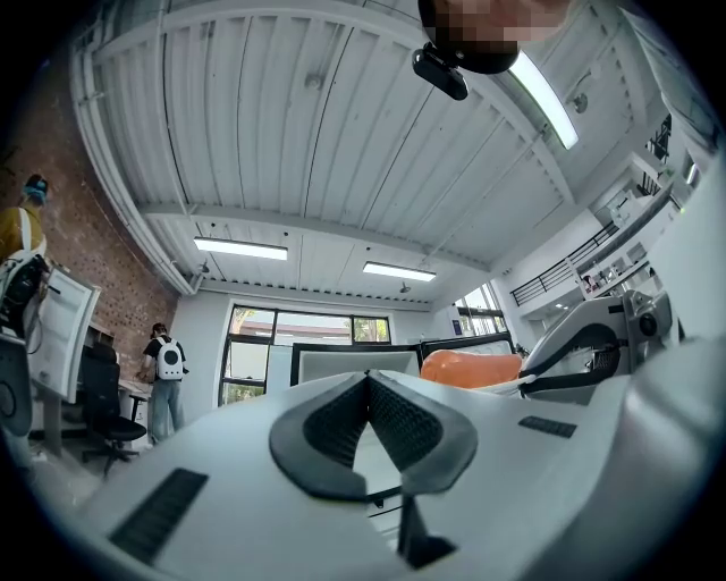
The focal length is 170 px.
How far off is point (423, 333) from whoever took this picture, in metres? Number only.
4.19
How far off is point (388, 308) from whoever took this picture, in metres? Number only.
4.06
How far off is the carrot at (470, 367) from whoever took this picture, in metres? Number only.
0.12
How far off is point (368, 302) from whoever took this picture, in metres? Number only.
3.90
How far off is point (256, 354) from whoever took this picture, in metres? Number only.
2.98
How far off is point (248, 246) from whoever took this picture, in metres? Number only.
1.70
